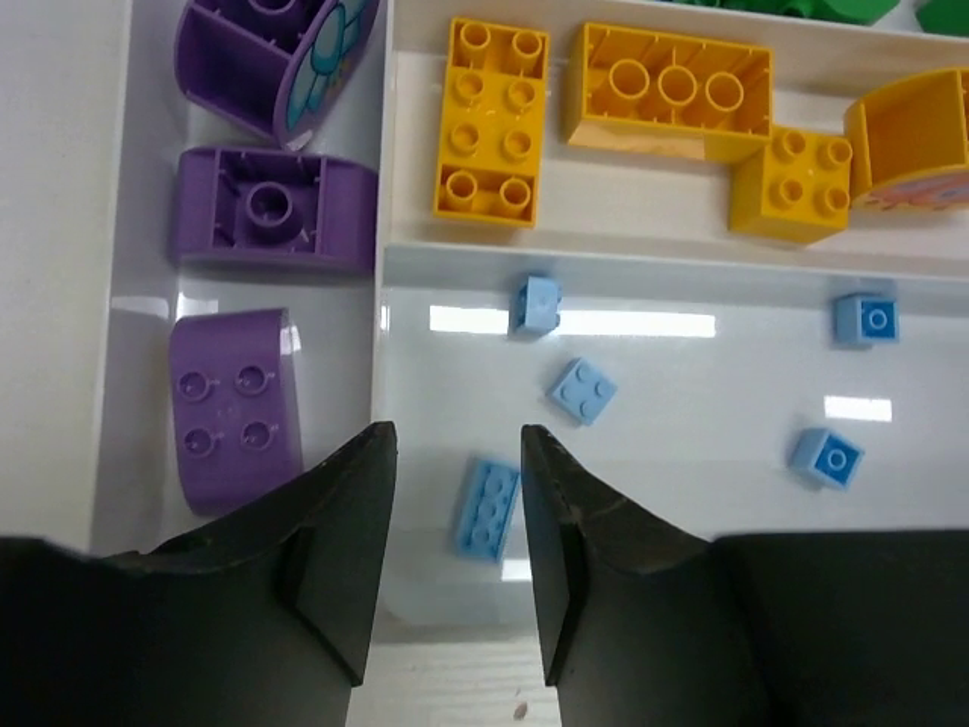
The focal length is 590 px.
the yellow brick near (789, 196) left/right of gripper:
Right
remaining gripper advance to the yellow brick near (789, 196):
8.3 cm
